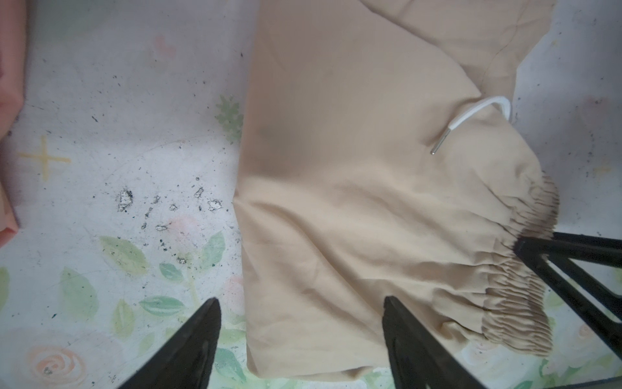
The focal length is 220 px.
end effector tip to the white drawstring distance ... 187 millimeters.
